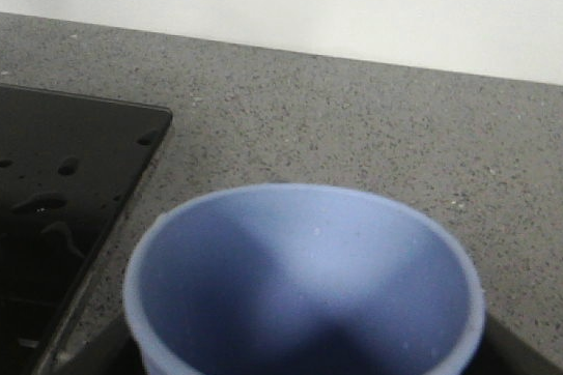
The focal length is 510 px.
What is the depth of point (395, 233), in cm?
13.6
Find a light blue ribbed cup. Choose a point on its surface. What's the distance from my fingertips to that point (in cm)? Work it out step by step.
Where the fingertips would meet: at (306, 343), depth ≈ 11.7 cm
Light blue ribbed cup: at (305, 319), depth ≈ 14.8 cm
Forward = object depth - fingertip depth = 14.8 - 11.7 = 3.1 cm
Right of the fingertips ≈ 0.0 cm
Down from the fingertips ≈ 0.2 cm
Straight-line distance = √(forward² + right² + down²) = √(3.1² + 0.0² + 0.2²) = 3.1 cm
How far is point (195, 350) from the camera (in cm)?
12.9
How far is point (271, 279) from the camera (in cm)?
14.6
